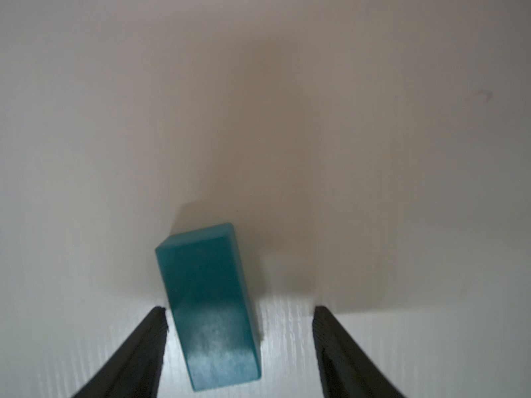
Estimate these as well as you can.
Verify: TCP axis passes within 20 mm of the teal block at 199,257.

No

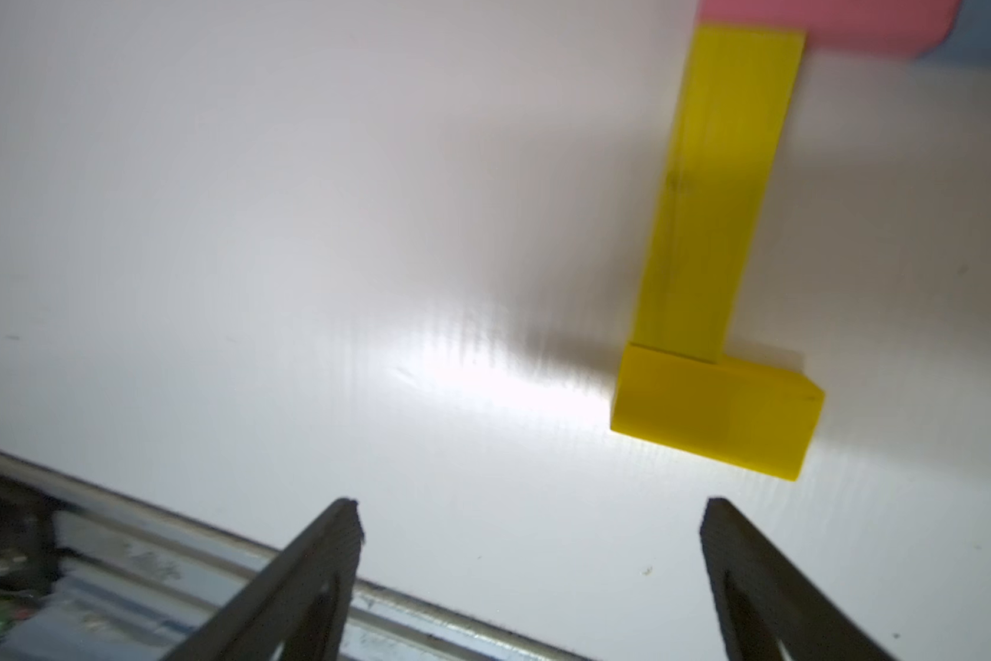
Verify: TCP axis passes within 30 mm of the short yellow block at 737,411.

No

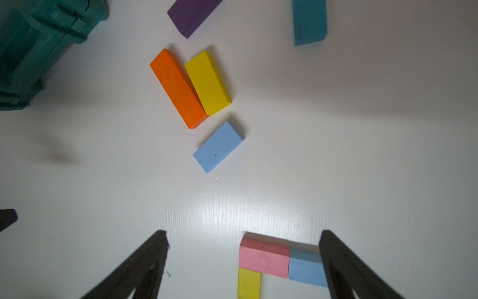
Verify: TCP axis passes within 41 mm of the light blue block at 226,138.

Yes

